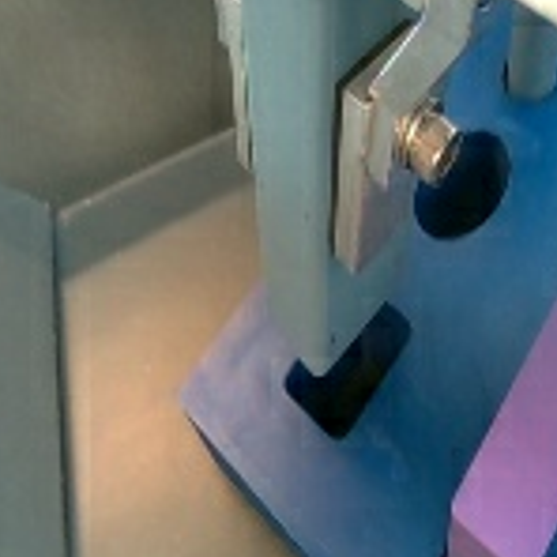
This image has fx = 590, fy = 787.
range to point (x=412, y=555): 176 mm
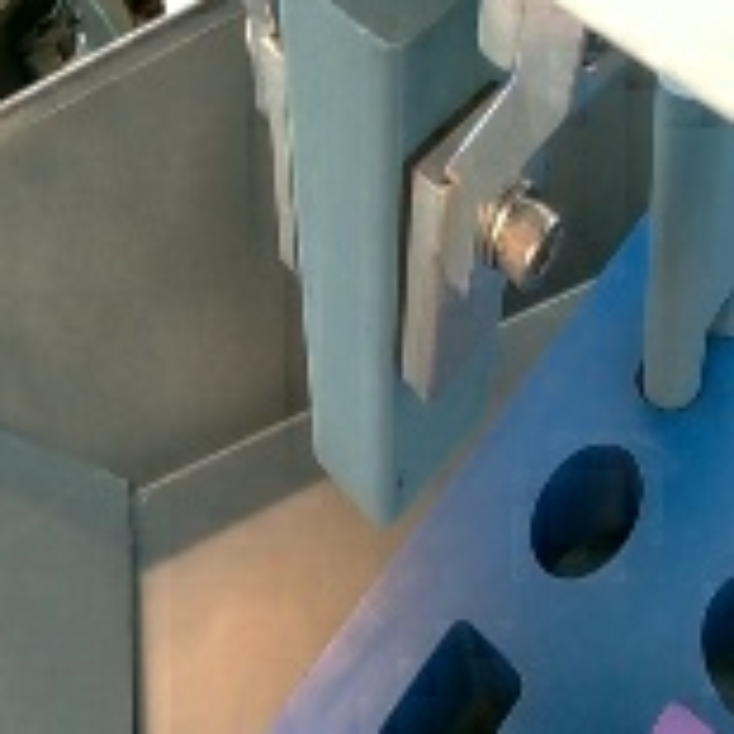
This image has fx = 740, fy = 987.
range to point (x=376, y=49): 104 mm
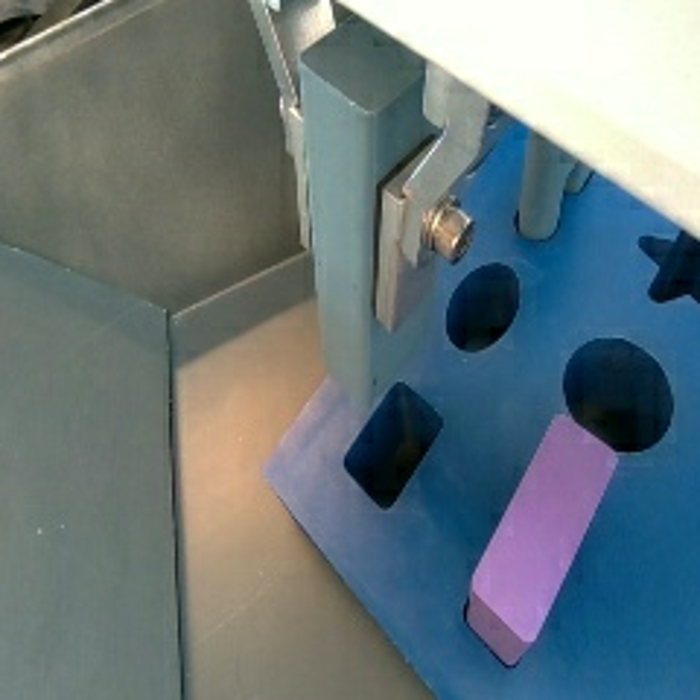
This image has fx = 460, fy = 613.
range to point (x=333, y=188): 122 mm
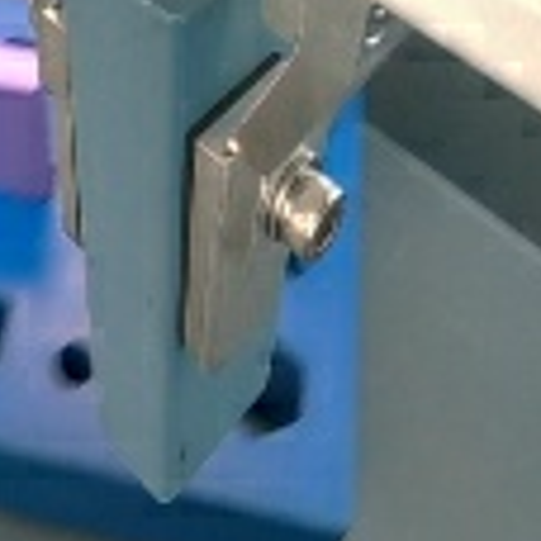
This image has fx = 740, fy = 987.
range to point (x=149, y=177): 125 mm
